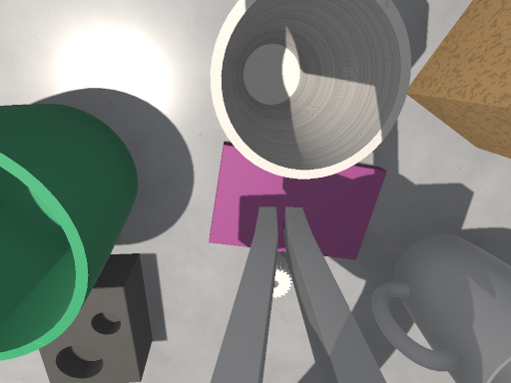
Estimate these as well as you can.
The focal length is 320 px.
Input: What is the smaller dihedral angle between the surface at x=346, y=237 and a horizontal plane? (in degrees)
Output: 0
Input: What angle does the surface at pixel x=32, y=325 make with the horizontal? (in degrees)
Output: 89
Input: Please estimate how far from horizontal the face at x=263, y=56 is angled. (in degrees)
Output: 0
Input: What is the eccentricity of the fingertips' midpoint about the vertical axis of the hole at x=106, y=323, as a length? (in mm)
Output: 132
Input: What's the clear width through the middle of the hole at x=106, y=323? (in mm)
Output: 18
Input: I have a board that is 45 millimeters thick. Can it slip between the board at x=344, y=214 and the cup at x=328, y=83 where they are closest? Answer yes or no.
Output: No.
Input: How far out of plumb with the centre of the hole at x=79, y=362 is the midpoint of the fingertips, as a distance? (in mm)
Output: 169
